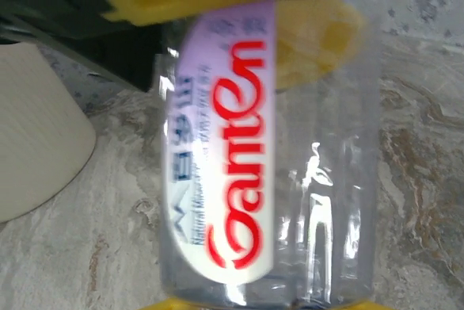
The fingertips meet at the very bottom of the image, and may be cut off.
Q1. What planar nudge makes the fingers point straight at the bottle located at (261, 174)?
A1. Shift it 0.0 centimetres right and 4.8 centimetres up.

